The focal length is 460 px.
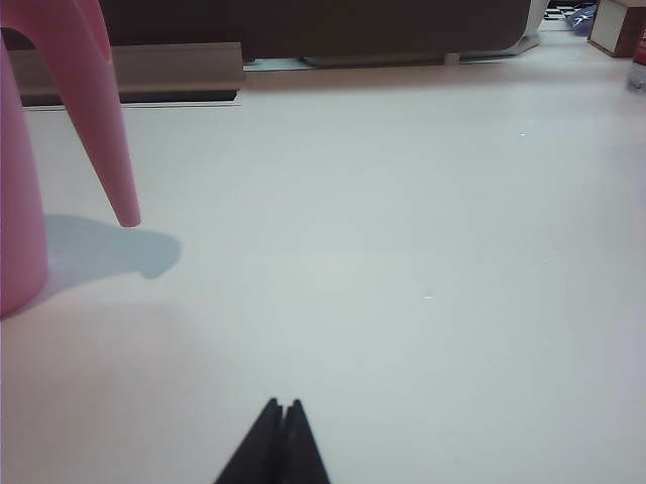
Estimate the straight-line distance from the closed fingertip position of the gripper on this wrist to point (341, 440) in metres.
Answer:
0.143

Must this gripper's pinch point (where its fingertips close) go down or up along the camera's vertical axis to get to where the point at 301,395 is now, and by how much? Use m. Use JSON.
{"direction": "down", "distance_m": 0.046}

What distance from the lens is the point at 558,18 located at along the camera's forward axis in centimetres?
97.9

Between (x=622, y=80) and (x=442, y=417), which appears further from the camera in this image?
(x=622, y=80)

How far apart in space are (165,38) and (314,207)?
47.9cm

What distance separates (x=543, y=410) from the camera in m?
0.234

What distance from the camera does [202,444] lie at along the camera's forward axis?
0.226m

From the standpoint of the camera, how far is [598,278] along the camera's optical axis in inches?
12.34

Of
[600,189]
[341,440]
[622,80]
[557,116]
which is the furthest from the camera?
[622,80]

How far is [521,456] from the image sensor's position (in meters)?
0.215

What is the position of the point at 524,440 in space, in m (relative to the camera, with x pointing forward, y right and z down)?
(0.222, 0.094, 0.096)

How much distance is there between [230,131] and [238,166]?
0.097 meters

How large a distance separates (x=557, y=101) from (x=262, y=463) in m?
0.630

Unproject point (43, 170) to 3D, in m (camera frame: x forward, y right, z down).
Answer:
(0.483, -0.298, -0.073)

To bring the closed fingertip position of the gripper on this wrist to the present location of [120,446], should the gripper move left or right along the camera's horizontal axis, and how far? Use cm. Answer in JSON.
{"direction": "left", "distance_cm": 9.3}

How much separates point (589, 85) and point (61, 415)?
0.703 meters

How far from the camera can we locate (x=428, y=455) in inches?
8.56

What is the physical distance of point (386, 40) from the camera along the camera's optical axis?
705mm

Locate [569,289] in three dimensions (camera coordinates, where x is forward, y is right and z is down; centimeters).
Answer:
(30.5, 15.9, 3.3)

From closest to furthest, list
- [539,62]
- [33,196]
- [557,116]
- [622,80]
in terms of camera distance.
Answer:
1. [33,196]
2. [557,116]
3. [622,80]
4. [539,62]

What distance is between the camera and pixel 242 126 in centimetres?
56.1

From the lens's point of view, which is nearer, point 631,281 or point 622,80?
point 631,281

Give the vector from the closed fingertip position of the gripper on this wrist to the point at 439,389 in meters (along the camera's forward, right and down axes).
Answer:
(0.150, 0.068, 0.043)

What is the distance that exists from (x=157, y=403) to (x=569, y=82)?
0.659 metres

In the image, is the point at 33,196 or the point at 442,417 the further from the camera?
the point at 33,196

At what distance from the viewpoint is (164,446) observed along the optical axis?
0.226 metres

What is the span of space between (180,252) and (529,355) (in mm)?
254
